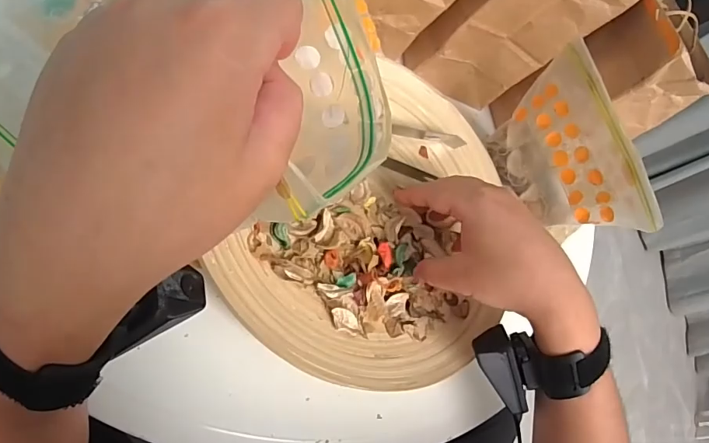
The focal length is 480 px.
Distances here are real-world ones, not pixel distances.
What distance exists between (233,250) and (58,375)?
0.583 feet

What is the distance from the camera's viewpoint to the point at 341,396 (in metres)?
0.346

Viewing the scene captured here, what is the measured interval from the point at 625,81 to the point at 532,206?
0.160 metres

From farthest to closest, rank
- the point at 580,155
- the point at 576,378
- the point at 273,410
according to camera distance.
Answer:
the point at 580,155 > the point at 273,410 > the point at 576,378

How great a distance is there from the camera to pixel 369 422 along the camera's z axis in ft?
1.149

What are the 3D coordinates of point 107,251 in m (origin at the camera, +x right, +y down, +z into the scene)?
(-0.065, 0.006, 0.115)

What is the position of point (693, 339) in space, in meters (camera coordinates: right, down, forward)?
(1.760, 0.511, 1.957)

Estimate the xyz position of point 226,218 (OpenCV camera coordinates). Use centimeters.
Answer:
(-3.7, -0.1, 13.5)

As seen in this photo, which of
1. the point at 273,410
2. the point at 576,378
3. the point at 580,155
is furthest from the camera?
the point at 580,155

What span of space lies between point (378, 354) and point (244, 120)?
0.248 meters

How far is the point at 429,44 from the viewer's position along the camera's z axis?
1.554 feet

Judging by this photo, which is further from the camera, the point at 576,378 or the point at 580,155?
the point at 580,155

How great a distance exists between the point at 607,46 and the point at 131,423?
520mm

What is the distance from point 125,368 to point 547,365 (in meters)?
0.285

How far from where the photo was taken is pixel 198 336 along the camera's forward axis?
0.310 metres

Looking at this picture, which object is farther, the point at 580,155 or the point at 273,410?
the point at 580,155

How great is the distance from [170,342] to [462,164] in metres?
0.306

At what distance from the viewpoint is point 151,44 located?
0.352 feet

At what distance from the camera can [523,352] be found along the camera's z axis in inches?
12.50

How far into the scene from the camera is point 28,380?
0.128m

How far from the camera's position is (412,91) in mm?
445

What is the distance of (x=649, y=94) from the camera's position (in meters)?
0.403
